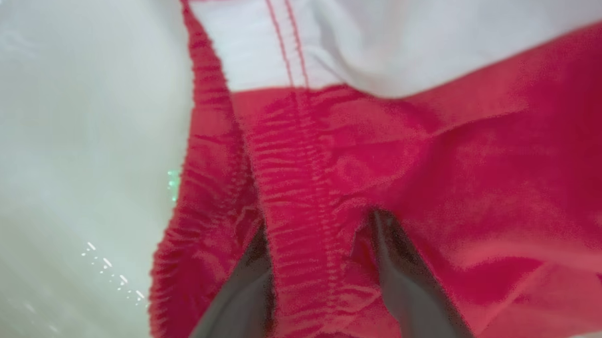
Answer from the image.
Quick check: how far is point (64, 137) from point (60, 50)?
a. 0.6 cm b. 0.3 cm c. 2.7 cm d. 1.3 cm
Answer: c
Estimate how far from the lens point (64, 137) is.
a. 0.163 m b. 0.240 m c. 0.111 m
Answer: c
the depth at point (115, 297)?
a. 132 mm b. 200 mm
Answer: a
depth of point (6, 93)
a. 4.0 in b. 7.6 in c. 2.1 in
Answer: a
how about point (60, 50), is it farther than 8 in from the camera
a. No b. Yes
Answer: a
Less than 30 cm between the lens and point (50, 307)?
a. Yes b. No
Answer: a
